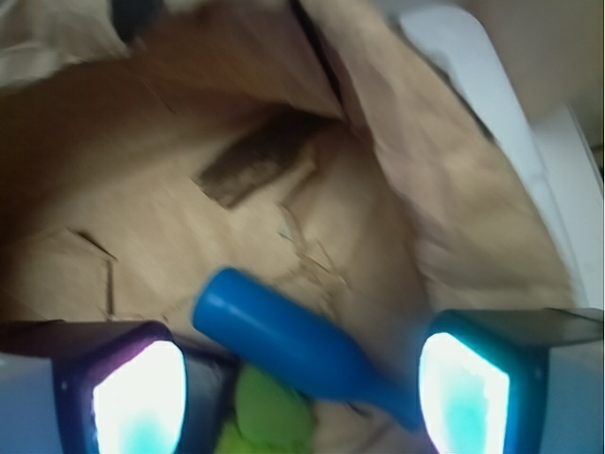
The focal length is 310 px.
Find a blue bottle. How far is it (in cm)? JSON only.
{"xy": [255, 322], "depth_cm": 13.3}
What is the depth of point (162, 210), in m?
0.16
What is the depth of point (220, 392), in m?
0.14
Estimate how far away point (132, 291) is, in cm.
16.0
